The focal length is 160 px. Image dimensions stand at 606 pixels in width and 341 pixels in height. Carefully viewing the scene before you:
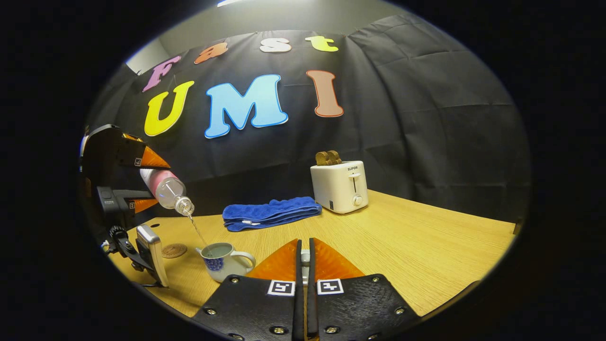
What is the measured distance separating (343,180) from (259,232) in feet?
0.93

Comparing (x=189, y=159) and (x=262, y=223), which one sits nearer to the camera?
(x=262, y=223)

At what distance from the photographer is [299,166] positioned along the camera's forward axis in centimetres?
63.9

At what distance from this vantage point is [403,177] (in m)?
0.58

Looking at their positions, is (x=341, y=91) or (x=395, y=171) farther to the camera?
(x=341, y=91)

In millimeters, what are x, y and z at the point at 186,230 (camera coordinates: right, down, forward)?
(-418, 227, 382)

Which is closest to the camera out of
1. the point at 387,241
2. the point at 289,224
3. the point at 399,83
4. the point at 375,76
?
the point at 387,241

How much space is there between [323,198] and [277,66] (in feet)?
2.54

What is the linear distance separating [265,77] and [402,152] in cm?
75.1

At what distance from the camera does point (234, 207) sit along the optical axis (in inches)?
20.41

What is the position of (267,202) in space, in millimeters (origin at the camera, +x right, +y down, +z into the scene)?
(-154, 134, 619)

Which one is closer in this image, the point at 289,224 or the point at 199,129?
the point at 289,224

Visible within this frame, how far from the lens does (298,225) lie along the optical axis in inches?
15.78

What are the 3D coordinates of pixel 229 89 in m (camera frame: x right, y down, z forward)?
(-0.355, -0.459, 0.549)

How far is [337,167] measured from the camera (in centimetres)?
40.9

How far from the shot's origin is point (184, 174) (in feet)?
1.70

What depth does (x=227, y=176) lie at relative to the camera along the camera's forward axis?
1.871 feet

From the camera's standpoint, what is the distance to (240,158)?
1.901ft

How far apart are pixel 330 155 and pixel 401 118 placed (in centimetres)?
40.2

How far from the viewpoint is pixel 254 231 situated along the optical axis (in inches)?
15.05

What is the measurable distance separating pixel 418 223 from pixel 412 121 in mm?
496

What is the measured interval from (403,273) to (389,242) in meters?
0.09

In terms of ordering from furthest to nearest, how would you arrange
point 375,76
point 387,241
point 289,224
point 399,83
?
point 375,76
point 399,83
point 289,224
point 387,241
